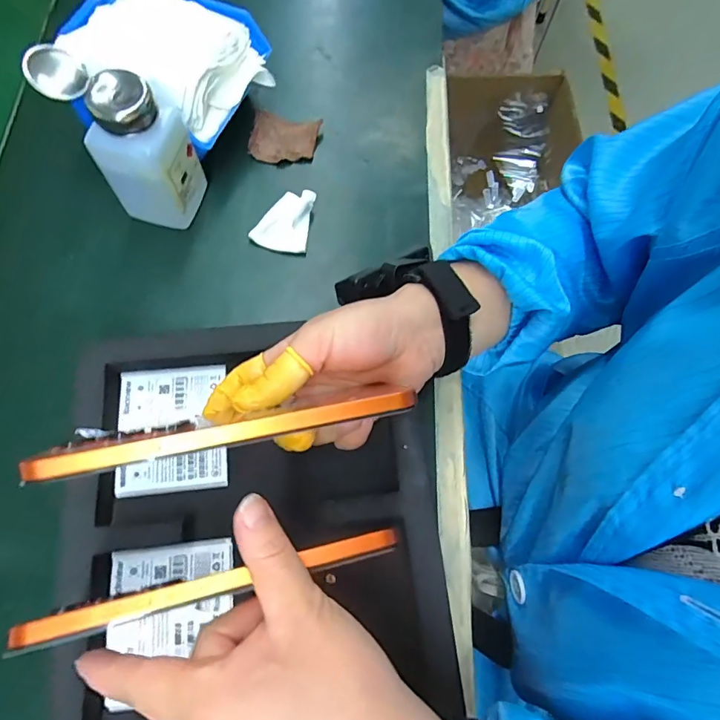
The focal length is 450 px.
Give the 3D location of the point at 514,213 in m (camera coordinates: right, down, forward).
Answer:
(0.113, -0.107, 0.327)

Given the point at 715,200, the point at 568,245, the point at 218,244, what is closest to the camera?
the point at 715,200

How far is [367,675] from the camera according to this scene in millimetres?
175

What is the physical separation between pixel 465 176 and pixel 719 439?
0.88m

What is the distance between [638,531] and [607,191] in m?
0.20

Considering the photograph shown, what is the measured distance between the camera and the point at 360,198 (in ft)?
1.24

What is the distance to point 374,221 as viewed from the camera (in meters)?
0.37

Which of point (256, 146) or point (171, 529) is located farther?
point (256, 146)

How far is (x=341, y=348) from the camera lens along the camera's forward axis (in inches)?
9.38

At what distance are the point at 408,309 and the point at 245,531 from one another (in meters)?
0.14

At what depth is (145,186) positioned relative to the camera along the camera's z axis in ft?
1.05

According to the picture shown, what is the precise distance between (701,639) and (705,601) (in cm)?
1.3

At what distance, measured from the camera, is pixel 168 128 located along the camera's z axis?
1.005ft

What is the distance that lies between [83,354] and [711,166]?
0.36 meters

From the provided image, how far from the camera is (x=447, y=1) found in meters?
0.95

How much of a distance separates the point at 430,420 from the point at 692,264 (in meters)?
0.17

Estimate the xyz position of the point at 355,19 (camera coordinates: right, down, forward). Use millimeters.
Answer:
(-4, -354, 464)

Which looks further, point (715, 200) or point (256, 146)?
point (256, 146)

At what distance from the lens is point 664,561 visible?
0.645ft

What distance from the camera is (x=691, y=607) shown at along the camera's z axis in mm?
170

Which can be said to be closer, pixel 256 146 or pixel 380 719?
pixel 380 719

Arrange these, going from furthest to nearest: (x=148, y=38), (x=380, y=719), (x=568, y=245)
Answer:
(x=148, y=38) → (x=568, y=245) → (x=380, y=719)

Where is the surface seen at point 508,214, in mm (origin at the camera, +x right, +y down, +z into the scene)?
(109, -108, 329)
